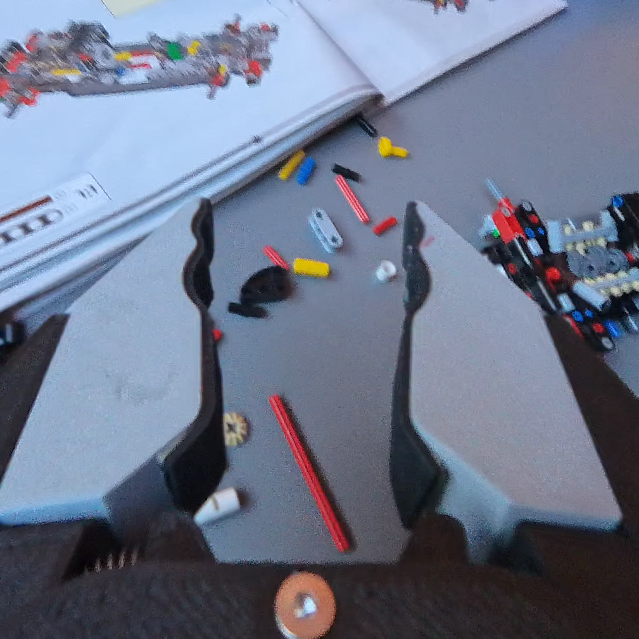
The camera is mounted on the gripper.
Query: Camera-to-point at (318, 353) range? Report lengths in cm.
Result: ~23.9 cm.
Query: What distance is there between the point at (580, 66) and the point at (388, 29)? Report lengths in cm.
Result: ~17.2 cm.
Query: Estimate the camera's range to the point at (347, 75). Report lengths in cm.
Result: ~28.7 cm.
